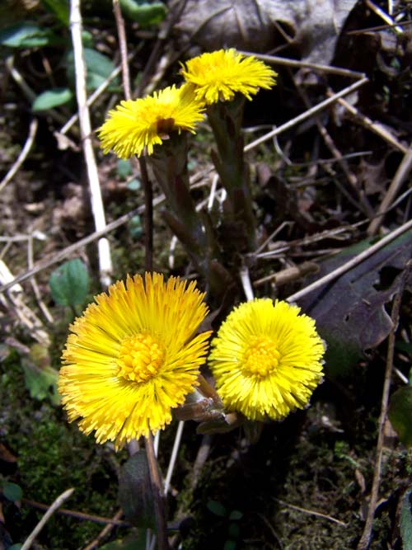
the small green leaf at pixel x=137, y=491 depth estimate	5 in
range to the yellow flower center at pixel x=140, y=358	5 in
